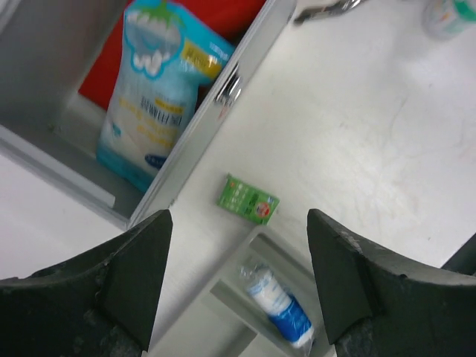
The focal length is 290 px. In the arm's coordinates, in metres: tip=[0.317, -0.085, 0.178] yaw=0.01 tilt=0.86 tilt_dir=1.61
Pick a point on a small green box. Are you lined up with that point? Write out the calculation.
Small green box: at (249, 199)
Going straight down, the gripper lands at: (243, 194)
Error right in the picture ≈ 0.006 m
Error up in the picture ≈ -0.006 m
Picture right, in the arm's axes = (cos(yaw), sin(yaw)) = (cos(0.01), sin(0.01)) = (1.000, 0.010)
Picture up, in the arm's axes = (-sin(yaw), cos(yaw)) = (-0.010, 1.000)
Move = error right · picture right + error up · picture up = 0.006 · (1.000, 0.010) + (-0.006) · (-0.010, 1.000) = (0.006, -0.006) m
New position = tip + move = (0.317, -0.085) + (0.006, -0.006) = (0.323, -0.091) m
Length of the move = √(0.006² + (-0.006)²) = 0.008 m
Lined up (within 0.02 m)? 0.008 < 0.02, so yes
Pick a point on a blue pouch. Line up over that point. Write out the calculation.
Blue pouch: at (158, 97)
Going straight down, the gripper lands at: (243, 194)
Error right in the picture ≈ -0.070 m
Error up in the picture ≈ 0.085 m
Picture right, in the arm's axes = (cos(yaw), sin(yaw)) = (cos(0.01), sin(0.01)) = (1.000, 0.010)
Picture up, in the arm's axes = (-sin(yaw), cos(yaw)) = (-0.010, 1.000)
Move = error right · picture right + error up · picture up = -0.070 · (1.000, 0.010) + 0.085 · (-0.010, 1.000) = (-0.071, 0.084) m
New position = tip + move = (0.317, -0.085) + (-0.071, 0.084) = (0.246, -0.001) m
Length of the move = √((-0.071)² + 0.084²) = 0.110 m
Already lined up (within 0.02 m)? 0.110 ≥ 0.02, so no
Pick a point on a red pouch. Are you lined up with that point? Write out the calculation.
Red pouch: at (227, 13)
Going straight down, the gripper lands at: (243, 194)
Error right in the picture ≈ -0.013 m
Error up in the picture ≈ 0.162 m
Picture right, in the arm's axes = (cos(yaw), sin(yaw)) = (cos(0.01), sin(0.01)) = (1.000, 0.010)
Picture up, in the arm's axes = (-sin(yaw), cos(yaw)) = (-0.010, 1.000)
Move = error right · picture right + error up · picture up = -0.013 · (1.000, 0.010) + 0.162 · (-0.010, 1.000) = (-0.015, 0.162) m
New position = tip + move = (0.317, -0.085) + (-0.015, 0.162) = (0.302, 0.077) m
Length of the move = √((-0.015)² + 0.162²) = 0.163 m
Lined up (within 0.02 m)? 0.163 ≥ 0.02, so no
